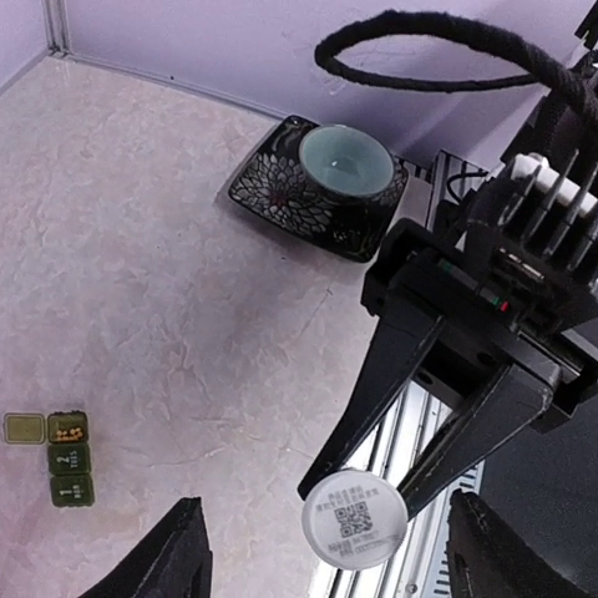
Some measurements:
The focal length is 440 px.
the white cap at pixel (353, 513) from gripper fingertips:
0.9cm.
